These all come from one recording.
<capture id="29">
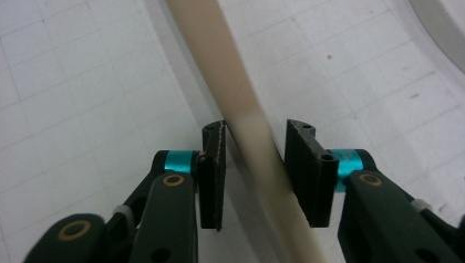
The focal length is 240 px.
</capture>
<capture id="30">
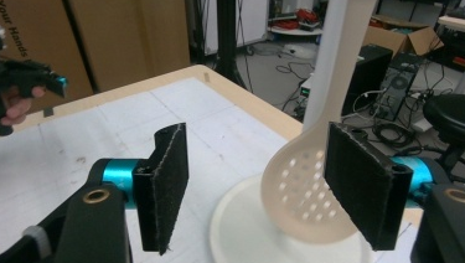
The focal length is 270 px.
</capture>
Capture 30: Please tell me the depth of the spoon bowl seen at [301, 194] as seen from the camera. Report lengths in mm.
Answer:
Somewhere near 263mm.
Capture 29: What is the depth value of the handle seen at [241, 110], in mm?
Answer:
Somewhere near 98mm.
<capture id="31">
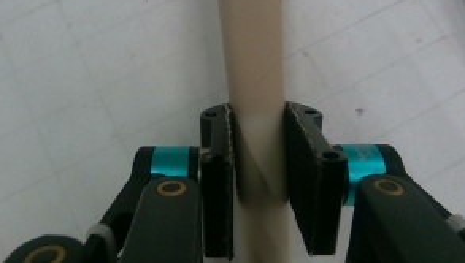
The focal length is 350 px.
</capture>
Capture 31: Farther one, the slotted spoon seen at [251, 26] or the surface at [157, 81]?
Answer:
The surface at [157, 81] is the farther one.
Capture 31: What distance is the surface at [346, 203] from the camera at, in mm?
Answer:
Its depth is about 76mm.
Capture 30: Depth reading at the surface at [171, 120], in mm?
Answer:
Approximately 578mm.
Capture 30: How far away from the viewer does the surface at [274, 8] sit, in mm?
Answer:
Estimated at 2707mm.
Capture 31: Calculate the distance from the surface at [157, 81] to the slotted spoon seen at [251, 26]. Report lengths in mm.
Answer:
Roughly 43mm in a straight line.
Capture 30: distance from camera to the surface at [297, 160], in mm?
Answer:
That's 255mm.
